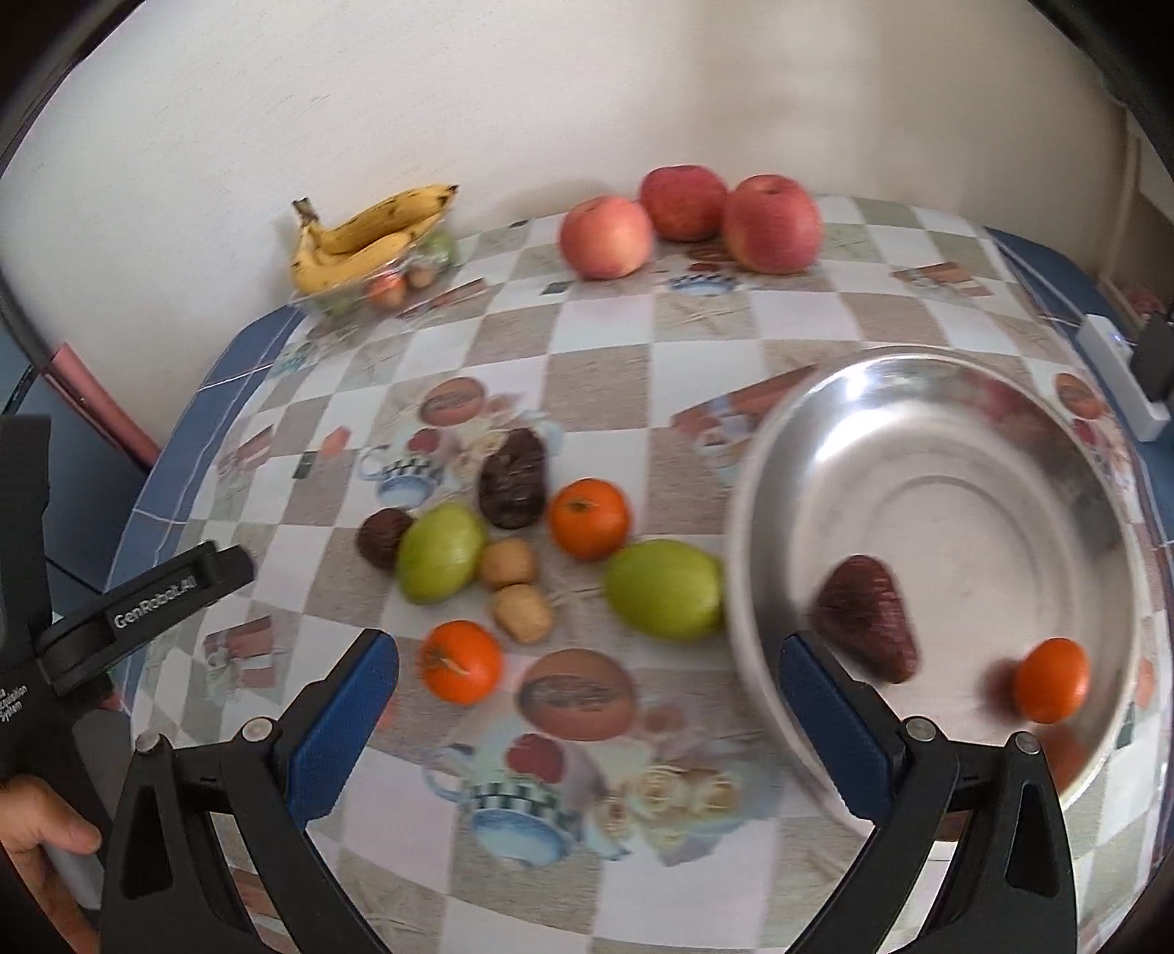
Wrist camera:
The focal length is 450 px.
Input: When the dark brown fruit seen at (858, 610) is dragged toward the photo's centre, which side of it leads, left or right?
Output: Left
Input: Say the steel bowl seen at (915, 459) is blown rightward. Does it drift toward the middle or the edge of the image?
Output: The edge
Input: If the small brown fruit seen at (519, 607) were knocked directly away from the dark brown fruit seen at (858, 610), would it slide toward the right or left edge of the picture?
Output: Left
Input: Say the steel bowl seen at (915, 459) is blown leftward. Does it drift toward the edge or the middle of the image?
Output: The middle
